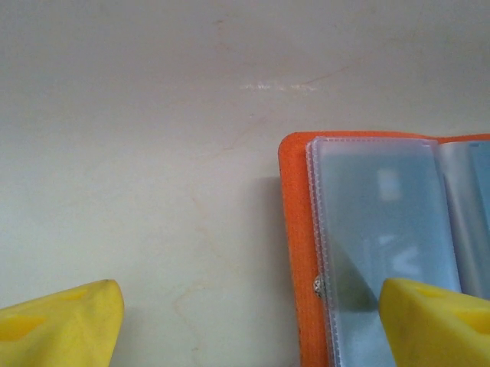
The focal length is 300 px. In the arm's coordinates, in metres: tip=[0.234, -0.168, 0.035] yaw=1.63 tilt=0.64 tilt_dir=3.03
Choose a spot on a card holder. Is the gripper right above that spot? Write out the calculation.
Card holder: at (383, 222)
Going straight down, the gripper lands at: (243, 284)
Error right in the picture: about 0.045 m
Error up in the picture: about 0.022 m
Picture right, in the arm's axes = (cos(yaw), sin(yaw)) = (cos(1.63), sin(1.63)) = (-0.059, 0.998)
Picture up, in the arm's axes = (-sin(yaw), cos(yaw)) = (-0.998, -0.059)
Move = error right * picture right + error up * picture up = 0.045 * (-0.059, 0.998) + 0.022 * (-0.998, -0.059) = (-0.025, 0.044) m
Target = tip + move = (0.234, -0.168) + (-0.025, 0.044) = (0.209, -0.124) m
Distance to move = sqrt((-0.025)^2 + 0.044^2) = 0.051 m
Lined up (within 0.02 m)? 0.051 >= 0.02, so no
